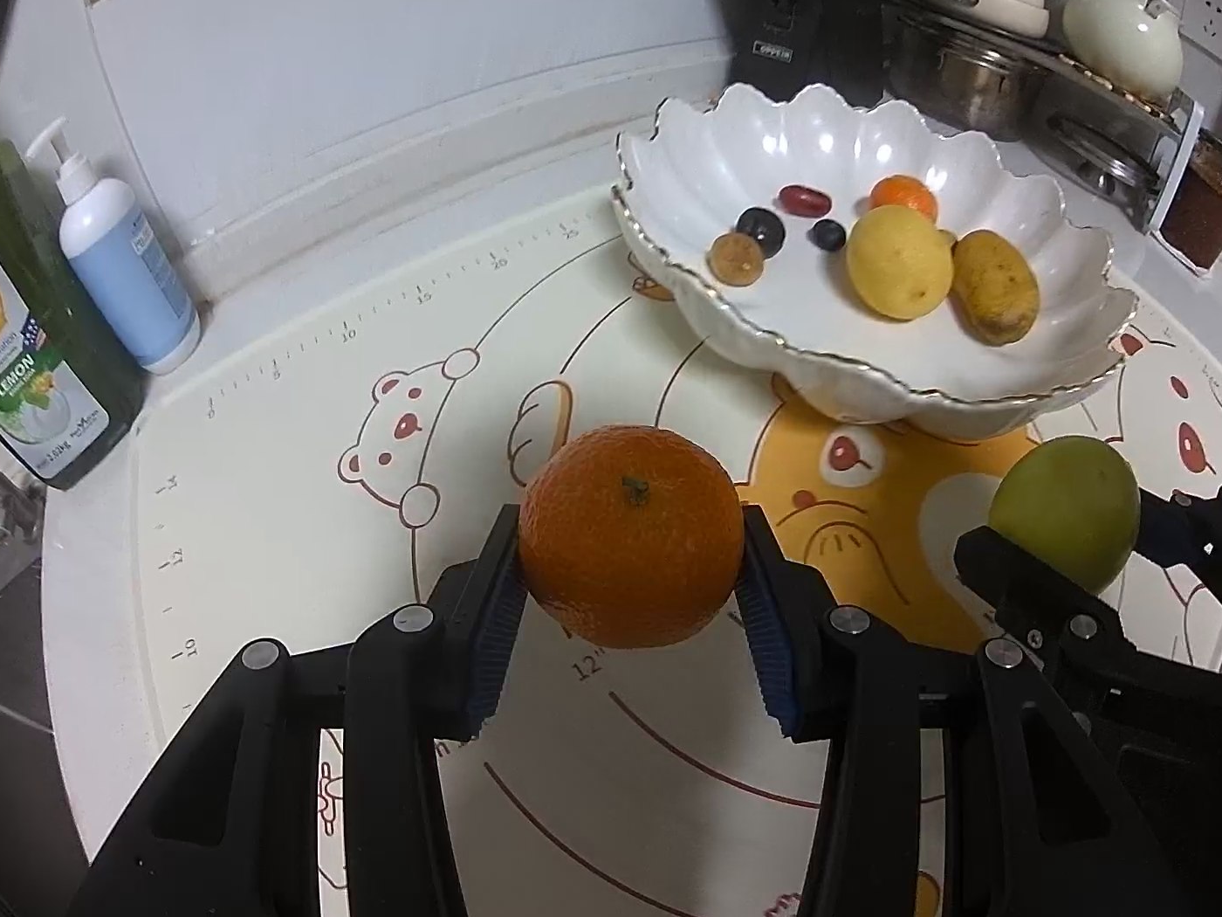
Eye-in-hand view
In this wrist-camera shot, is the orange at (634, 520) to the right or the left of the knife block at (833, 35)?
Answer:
left
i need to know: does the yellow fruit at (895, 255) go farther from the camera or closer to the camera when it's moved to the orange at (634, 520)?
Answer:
closer
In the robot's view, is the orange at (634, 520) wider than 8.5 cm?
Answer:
no
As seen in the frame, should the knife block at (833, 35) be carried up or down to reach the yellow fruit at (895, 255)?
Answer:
down
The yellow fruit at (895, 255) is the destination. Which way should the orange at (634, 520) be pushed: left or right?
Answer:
right
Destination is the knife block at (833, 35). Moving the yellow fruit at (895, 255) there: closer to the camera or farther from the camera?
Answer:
farther
